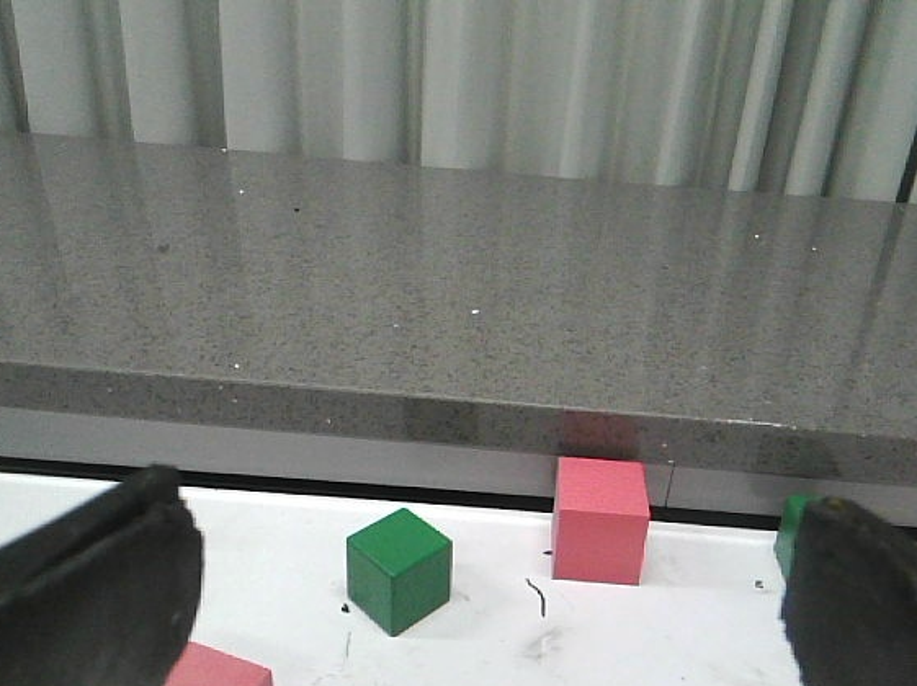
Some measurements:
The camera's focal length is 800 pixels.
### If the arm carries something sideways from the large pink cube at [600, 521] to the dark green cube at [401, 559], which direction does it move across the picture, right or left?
Left

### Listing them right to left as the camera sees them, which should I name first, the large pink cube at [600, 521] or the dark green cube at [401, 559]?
The large pink cube

